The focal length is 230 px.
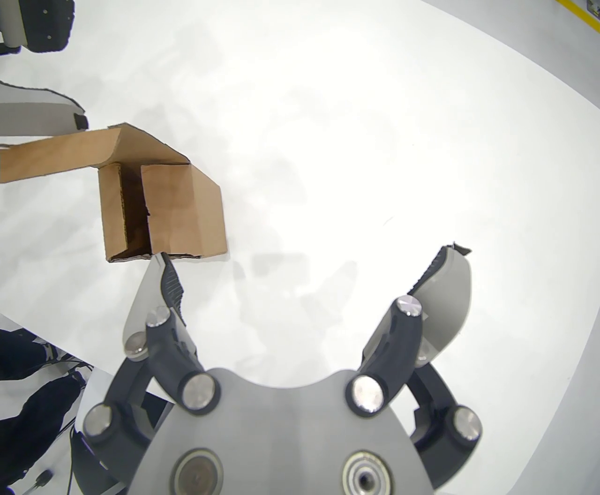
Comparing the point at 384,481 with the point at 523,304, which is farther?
the point at 523,304

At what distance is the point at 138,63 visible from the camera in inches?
10.34

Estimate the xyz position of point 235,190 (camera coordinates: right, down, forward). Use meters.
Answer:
(-0.062, -0.059, 0.265)

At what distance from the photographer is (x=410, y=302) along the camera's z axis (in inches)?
3.01

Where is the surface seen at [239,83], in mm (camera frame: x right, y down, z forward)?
(-58, -189, 263)

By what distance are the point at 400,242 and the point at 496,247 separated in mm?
130

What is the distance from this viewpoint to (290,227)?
26.6 centimetres

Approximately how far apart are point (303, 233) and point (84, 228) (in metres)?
0.264

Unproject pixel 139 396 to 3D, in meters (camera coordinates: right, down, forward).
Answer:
(-0.052, 0.055, 0.077)

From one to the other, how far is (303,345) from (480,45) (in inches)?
17.85

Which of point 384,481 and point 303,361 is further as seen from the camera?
point 303,361

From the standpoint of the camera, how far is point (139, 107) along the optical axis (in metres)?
0.263

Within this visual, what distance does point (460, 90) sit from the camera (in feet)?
0.860

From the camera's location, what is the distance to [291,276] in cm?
26.6

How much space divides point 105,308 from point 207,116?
0.262 metres

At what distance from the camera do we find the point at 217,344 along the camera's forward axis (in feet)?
0.876

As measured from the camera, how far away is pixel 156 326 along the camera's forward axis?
0.077m

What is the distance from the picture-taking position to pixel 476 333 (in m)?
0.267

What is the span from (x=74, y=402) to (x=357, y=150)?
119.7 centimetres

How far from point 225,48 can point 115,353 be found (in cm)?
39.7

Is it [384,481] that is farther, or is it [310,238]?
[310,238]
